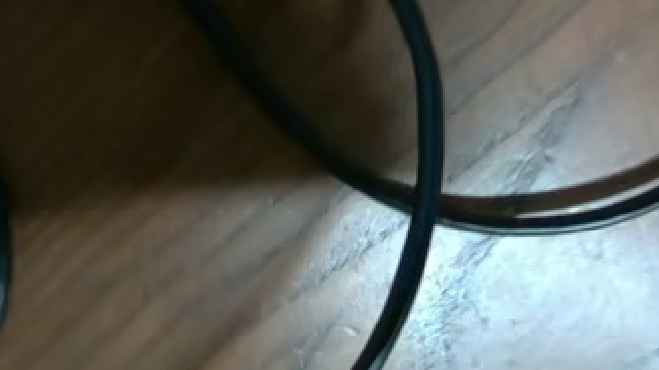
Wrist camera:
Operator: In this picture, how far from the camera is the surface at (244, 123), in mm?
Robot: 133 millimetres
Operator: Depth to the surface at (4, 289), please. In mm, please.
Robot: 140 millimetres
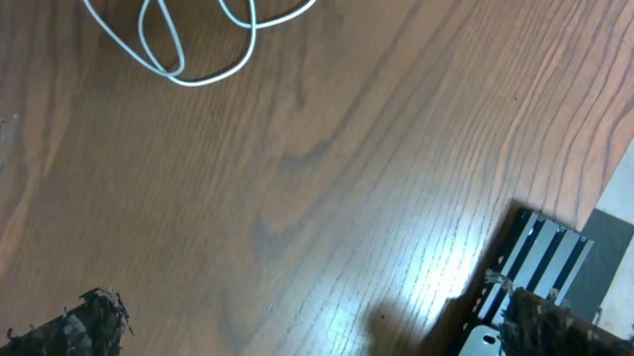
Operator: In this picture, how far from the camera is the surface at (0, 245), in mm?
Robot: 329 millimetres
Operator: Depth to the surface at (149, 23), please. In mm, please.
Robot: 319 millimetres
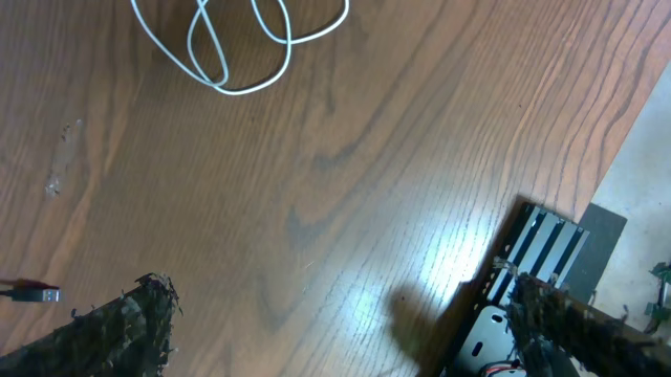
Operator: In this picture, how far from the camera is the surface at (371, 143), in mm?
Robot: 329 millimetres
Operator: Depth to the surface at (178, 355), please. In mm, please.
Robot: 354 millimetres
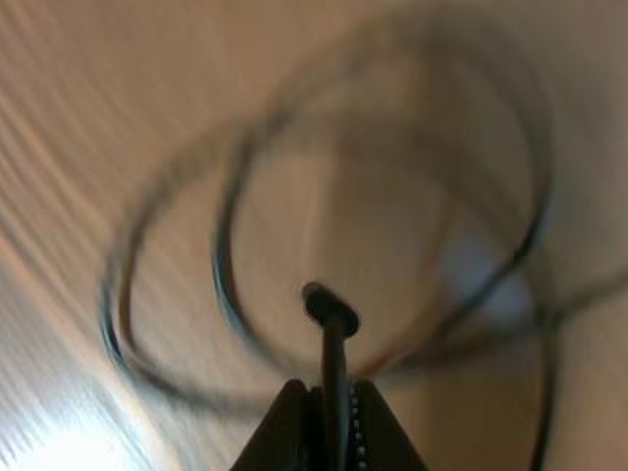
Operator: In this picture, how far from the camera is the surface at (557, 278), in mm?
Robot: 243 millimetres
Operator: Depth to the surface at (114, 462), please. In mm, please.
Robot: 205 millimetres
